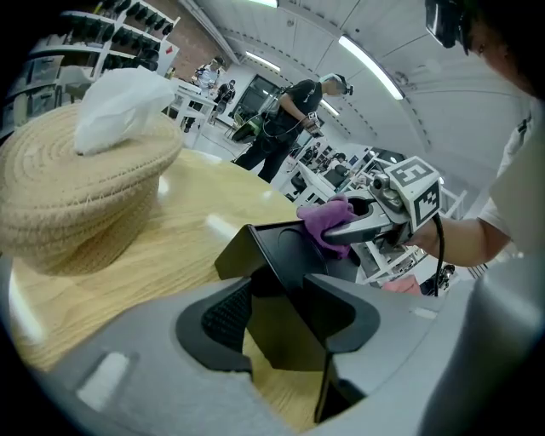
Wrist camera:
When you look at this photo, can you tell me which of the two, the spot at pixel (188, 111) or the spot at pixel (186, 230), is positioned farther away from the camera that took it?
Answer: spot at pixel (188, 111)
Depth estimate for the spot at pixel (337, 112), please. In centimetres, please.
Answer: 320
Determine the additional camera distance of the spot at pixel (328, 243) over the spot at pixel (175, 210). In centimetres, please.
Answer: 3
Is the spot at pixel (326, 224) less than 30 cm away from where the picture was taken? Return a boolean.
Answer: True
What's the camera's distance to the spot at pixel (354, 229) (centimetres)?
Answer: 16
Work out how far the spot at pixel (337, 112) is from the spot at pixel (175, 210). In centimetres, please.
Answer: 495
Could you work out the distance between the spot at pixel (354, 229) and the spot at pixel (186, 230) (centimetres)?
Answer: 22
